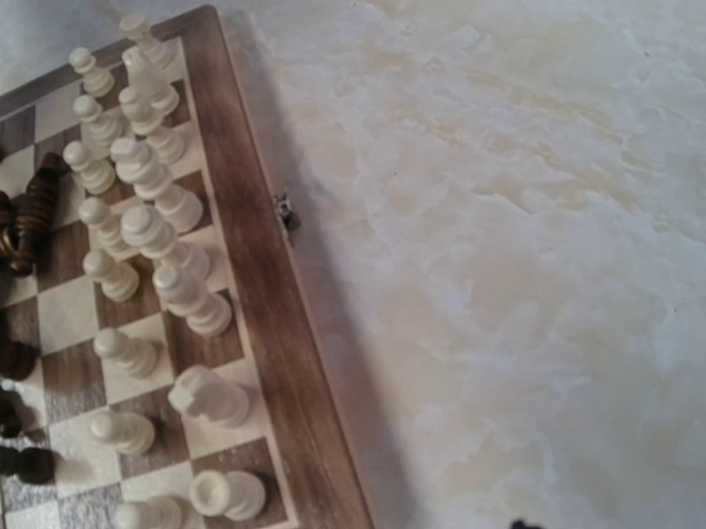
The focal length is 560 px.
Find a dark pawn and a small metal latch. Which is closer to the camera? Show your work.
Dark pawn: pixel (33, 463), depth ≈ 19.4 cm
Small metal latch: pixel (288, 215), depth ≈ 24.8 cm
Depths: 19.4 < 24.8
Answer: dark pawn
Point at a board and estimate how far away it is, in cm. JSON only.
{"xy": [290, 443], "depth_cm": 19.2}
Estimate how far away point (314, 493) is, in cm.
18.3
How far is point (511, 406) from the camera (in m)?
0.208
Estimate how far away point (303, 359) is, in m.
0.204
